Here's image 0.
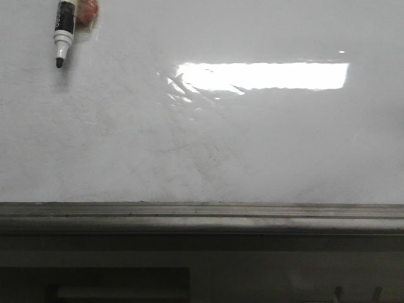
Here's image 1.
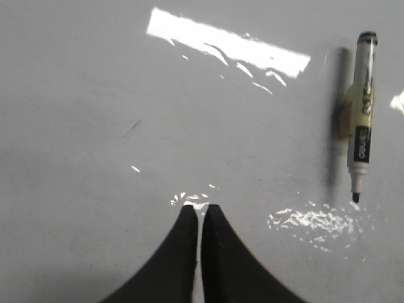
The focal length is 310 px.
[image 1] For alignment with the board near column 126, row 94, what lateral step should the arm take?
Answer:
Left 0.049 m.
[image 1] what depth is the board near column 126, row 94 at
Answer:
0.206 m.
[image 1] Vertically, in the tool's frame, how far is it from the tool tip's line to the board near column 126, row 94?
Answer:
Up 0.027 m.
